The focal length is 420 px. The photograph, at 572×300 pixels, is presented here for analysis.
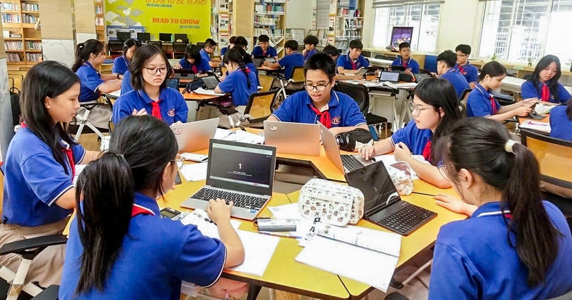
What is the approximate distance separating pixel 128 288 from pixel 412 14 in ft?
33.3

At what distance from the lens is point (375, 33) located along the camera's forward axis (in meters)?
11.2

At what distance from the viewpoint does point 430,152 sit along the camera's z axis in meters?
2.46

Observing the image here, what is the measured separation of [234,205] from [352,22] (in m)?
10.1

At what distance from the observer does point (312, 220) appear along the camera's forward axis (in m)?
1.71

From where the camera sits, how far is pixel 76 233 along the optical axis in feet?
3.88

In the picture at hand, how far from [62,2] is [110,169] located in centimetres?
780

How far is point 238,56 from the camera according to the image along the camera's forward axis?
16.1ft

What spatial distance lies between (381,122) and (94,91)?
3.27 metres

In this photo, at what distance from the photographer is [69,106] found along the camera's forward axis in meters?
1.91

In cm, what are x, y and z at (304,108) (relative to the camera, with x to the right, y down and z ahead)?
(14, -31, 317)

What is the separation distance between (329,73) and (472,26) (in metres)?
6.75

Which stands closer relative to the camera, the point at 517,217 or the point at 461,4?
the point at 517,217

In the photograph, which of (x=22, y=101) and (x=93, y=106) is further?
(x=93, y=106)

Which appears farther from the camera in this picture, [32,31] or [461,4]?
[32,31]

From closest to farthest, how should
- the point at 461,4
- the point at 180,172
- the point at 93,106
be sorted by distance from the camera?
the point at 180,172 < the point at 93,106 < the point at 461,4

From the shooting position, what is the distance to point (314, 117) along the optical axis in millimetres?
3146

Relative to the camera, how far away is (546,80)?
189 inches

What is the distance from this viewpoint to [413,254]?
150 cm

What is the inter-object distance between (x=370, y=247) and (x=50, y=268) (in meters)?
1.30

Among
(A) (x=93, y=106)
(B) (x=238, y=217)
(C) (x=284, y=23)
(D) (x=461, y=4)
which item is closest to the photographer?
(B) (x=238, y=217)

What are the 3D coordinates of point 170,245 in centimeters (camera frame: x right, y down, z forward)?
(-31, 26, 115)

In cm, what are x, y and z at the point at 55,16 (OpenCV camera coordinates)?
(-412, -238, 753)
